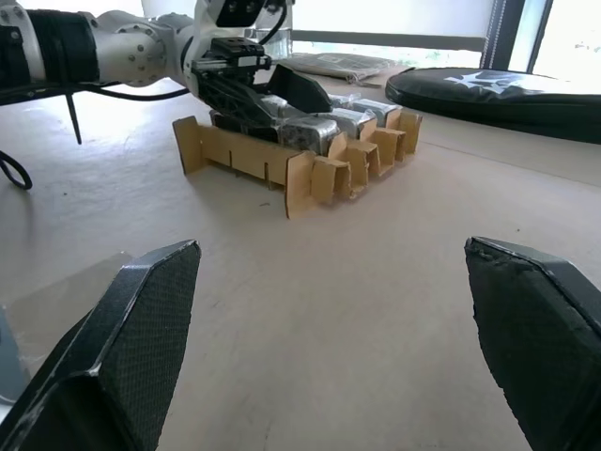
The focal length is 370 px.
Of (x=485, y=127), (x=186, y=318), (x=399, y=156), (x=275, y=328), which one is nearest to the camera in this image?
(x=186, y=318)

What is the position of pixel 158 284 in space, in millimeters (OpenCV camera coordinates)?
(-28, 12, 75)

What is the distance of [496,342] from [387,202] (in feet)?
0.697

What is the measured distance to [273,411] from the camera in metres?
0.148

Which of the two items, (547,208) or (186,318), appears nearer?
(186,318)

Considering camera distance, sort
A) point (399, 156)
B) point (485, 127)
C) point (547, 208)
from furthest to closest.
1. point (485, 127)
2. point (399, 156)
3. point (547, 208)

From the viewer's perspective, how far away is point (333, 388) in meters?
0.155

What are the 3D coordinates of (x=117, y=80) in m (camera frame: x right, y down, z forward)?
(-0.157, -0.128, 0.323)

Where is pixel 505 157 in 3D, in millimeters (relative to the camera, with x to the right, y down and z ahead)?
(198, -65, 350)

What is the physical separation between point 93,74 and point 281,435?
311 millimetres

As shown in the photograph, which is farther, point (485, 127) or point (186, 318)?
point (485, 127)

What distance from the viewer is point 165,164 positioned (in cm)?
36.1

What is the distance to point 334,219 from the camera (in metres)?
0.270

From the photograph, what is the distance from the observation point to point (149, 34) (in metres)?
0.319

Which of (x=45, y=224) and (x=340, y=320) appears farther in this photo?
(x=45, y=224)

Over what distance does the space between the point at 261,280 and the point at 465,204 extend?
168 millimetres

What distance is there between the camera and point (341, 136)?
0.291 metres

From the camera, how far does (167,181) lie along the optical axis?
329mm

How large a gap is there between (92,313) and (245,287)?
14.7 centimetres

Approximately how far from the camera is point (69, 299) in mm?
208

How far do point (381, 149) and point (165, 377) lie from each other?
0.913 ft

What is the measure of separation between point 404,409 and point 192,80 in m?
0.280

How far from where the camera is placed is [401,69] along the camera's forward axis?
648mm
